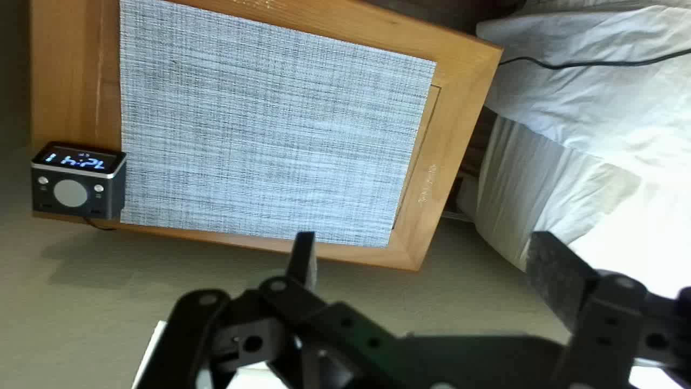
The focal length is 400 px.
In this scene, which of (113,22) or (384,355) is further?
(113,22)

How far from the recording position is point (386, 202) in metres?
0.697

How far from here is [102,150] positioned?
577 mm

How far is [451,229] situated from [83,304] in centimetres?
79.6

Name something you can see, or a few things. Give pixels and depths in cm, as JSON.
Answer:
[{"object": "black boxy alarm clock", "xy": [78, 184], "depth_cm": 53.0}, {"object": "lit bluish display", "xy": [80, 162], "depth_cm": 54.3}]

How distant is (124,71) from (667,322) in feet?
2.051

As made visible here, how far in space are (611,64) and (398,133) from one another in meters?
0.378

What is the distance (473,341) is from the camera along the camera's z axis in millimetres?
95

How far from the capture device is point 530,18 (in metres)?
0.761

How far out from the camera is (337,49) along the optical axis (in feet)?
1.912

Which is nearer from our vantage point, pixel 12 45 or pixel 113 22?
pixel 113 22

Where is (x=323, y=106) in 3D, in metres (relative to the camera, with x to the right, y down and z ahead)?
(-0.038, -0.139, 0.613)

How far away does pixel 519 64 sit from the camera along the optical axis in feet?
2.584

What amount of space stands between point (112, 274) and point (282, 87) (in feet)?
1.341

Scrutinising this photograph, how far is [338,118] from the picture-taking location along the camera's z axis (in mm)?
624

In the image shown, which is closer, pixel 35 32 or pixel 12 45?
pixel 35 32

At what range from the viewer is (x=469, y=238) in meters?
1.012

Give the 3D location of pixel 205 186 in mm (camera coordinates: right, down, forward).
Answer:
(-225, -16, 627)
